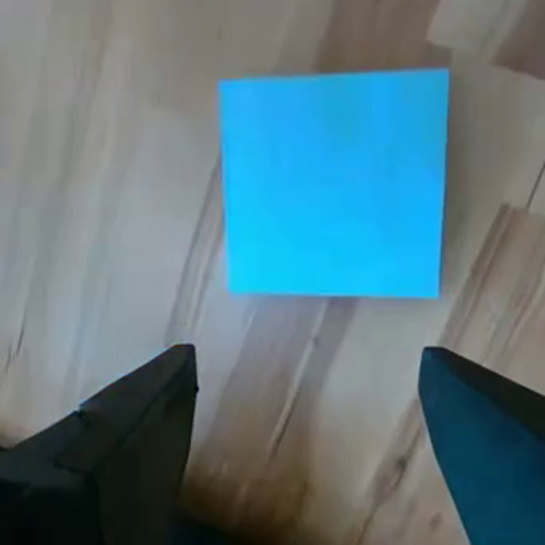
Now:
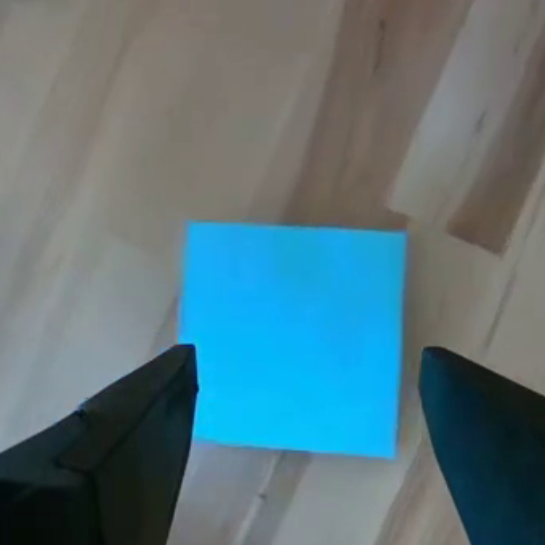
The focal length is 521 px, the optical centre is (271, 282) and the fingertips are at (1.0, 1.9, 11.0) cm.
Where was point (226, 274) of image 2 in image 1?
[264, 133]
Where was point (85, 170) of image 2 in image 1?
[113, 38]
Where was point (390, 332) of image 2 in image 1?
[432, 176]
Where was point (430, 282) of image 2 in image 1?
[476, 120]
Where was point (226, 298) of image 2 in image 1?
[266, 157]
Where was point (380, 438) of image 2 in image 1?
[425, 280]
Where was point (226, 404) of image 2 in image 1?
[271, 261]
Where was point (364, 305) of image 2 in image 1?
[405, 151]
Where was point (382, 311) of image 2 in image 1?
[423, 156]
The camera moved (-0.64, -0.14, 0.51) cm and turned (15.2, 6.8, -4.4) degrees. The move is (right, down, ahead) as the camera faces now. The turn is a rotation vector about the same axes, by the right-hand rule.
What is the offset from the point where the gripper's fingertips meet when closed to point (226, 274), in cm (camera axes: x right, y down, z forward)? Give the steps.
In image 1: (264, 133)
Lens distortion: small
With the camera's turn undone = (264, 133) rotated by (-15.2, -6.8, 4.4) degrees = (209, 272)
Disparity in x = 209 - 226 = -17 px
Pixels from centre = 209 - 271 = -62 px
Depth = (focal length × move right - pixels from centre × move ahead) / disparity = (521 × (-0.64) - (-62) × 0.51) / (-17) = (-333.44 - (-31.62)) / (-17) = -301.82 / (-17) = 17.8 cm
Right of the camera = (x - centre x) × depth / focal length = (226 - 271) × 17.8 / 521 = -1.5 cm
Down from the camera = (y - centre y) × depth / focal length = (274 - 282) × 17.8 / 521 = -0.3 cm
From the fingertips = (right, down, depth) - fingertips = (-1.5, -0.3, 17.8) - (1.0, 1.9, 11.0) = (-2.5, -2.2, 6.8) cm
Between the fingers? no
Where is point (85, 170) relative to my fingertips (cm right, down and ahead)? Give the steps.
In image 1: (113, 38)
Lens distortion: small
With the camera's turn undone = (113, 38) rotated by (-15.2, -6.8, 4.4) degrees = (73, 172)
Disparity in x = 73 - 85 = -12 px
Pixels from centre = 73 - 271 = -198 px
Depth = (focal length × move right - pixels from centre × move ahead) / disparity = (521 × (-0.64) - (-198) × 0.51) / (-12) = (-333.44 - (-100.98)) / (-12) = -232.46 / (-12) = 19.4 cm
Right of the camera = (x - centre x) × depth / focal length = (85 - 271) × 19.4 / 521 = -6.9 cm
Down from the camera = (y - centre y) × depth / focal length = (170 - 282) × 19.4 / 521 = -4.2 cm
From the fingertips = (right, down, depth) - fingertips = (-6.9, -4.2, 19.4) - (1.0, 1.9, 11.0) = (-7.9, -6.1, 8.4) cm
Between the fingers? no
